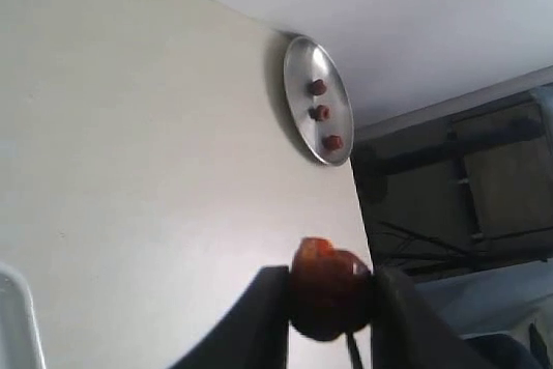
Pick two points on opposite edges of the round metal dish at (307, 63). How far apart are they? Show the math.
Real size ~ 20.5 cm
Edges: (297, 37), (339, 164)
Apparent size = sqrt((339 - 297)**2 + (164 - 37)**2) = 134 px
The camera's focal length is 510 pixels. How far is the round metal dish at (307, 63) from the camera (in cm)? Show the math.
Distance from the camera = focal length * real size / apparent size = 510 * 20.5 / 134 = 78.0 cm
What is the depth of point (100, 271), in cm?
40.7
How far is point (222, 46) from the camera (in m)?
0.630
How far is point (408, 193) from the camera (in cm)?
332.4
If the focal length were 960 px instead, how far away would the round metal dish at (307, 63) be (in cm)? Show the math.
Distance from the camera = focal length * real size / apparent size = 960 * 20.5 / 134 = 146.9 cm
